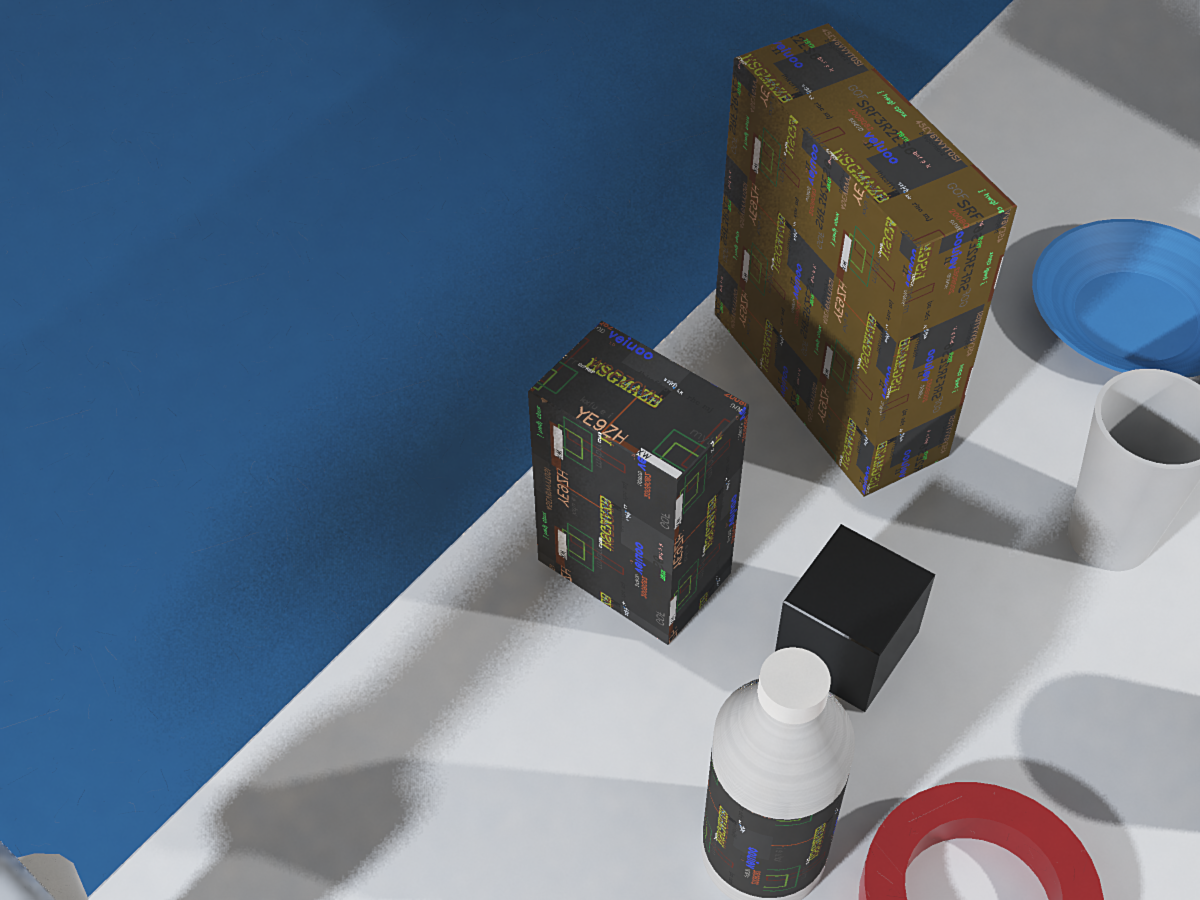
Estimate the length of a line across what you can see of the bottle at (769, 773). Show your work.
True span: about 6.1 cm
Opposite edges: (710, 767), (846, 782)
Span in the image = sqrt((846 - 710)^2 + (782 - 767)^2) = 137 px
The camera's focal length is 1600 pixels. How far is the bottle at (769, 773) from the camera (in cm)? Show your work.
Depth = focal length * true span / span in the image = 1600 * 6.1 / 137 = 71.2 cm
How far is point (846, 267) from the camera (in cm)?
86.3
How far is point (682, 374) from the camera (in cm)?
81.3
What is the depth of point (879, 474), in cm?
94.4
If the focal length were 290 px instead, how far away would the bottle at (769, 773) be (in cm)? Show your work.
Depth = focal length * true span / span in the image = 290 * 6.1 / 137 = 12.9 cm
